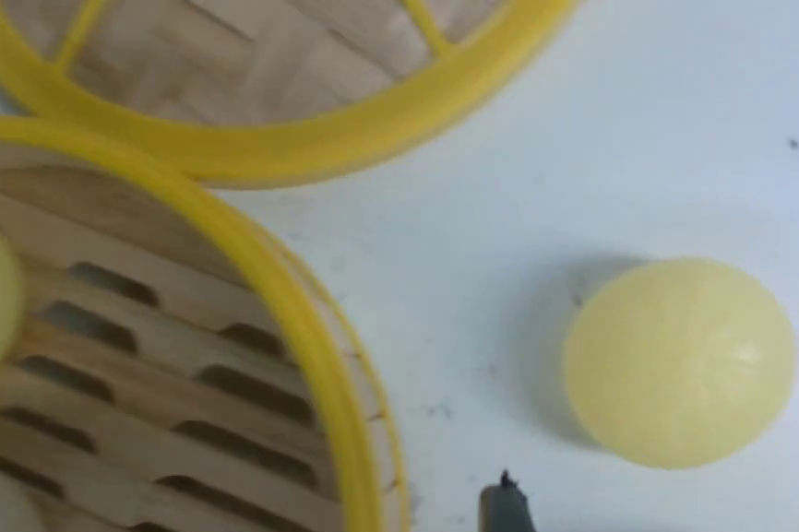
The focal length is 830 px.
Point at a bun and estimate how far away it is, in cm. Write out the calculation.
Position in the image: (679, 362)
Endpoints: (662, 261), (696, 467)
Span in the image = sqrt((696 - 662)^2 + (467 - 261)^2) = 209 px
Actual span: about 5.1 cm
Distance from the camera = focal length * actual span / span in the image = 830 * 5.1 / 209 = 20.3 cm
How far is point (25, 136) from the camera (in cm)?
20.0
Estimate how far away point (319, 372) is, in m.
0.184
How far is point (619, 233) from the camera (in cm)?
24.2
